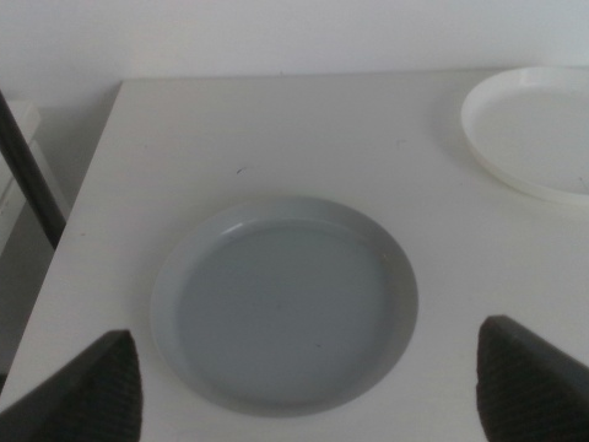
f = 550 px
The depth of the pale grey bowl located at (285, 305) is 411 mm.
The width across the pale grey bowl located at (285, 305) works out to 190 mm.
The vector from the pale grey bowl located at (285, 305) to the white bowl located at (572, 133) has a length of 332 mm.
